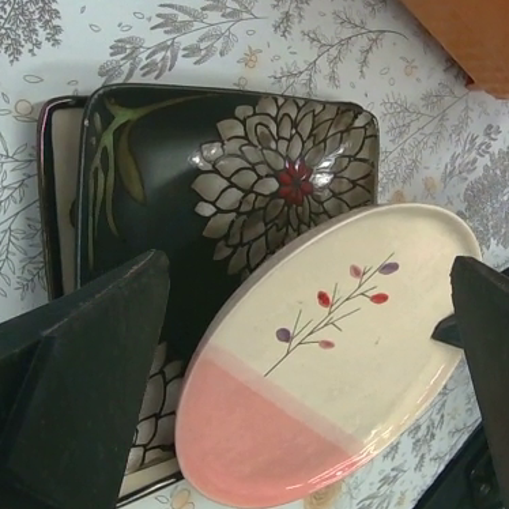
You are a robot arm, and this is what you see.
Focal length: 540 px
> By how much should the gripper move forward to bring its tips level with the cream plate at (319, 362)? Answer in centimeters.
4 cm
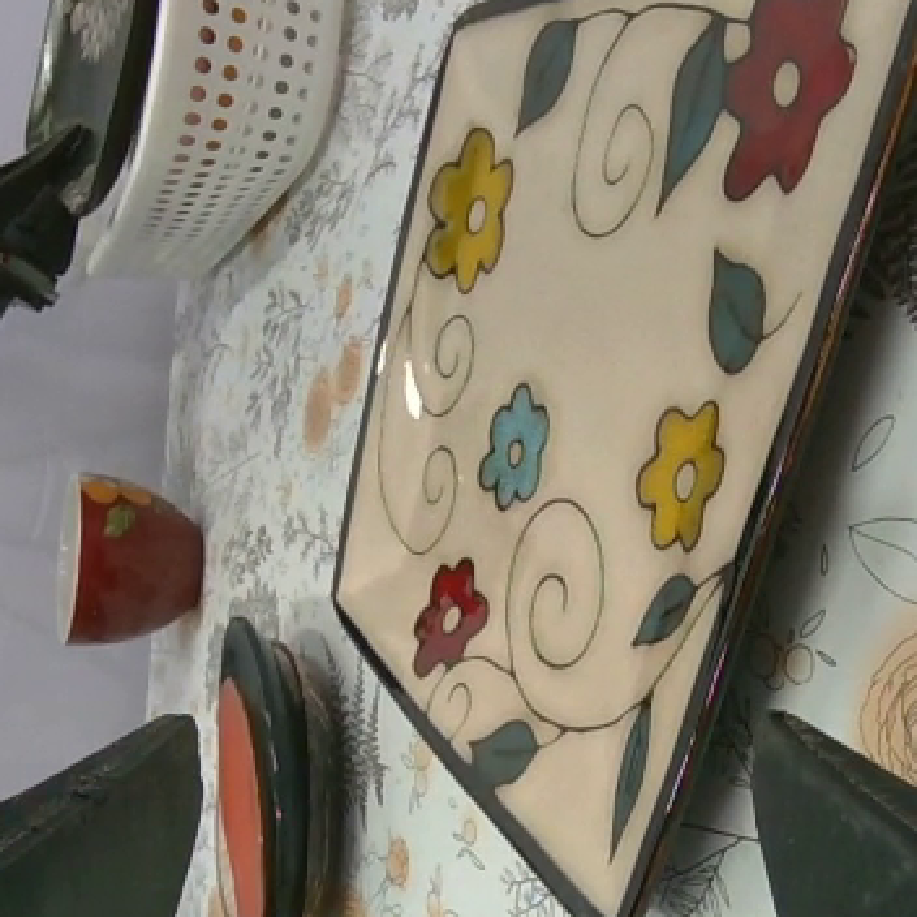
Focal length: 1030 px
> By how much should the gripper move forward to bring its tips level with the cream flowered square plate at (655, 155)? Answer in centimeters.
16 cm
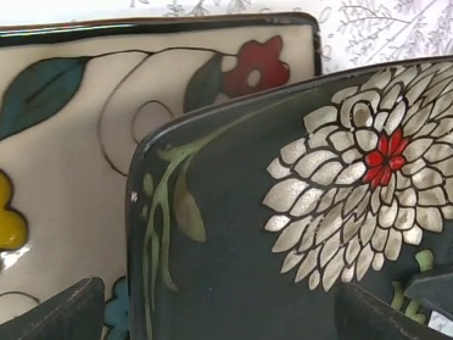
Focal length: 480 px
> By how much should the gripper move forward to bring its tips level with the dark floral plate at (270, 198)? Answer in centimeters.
5 cm
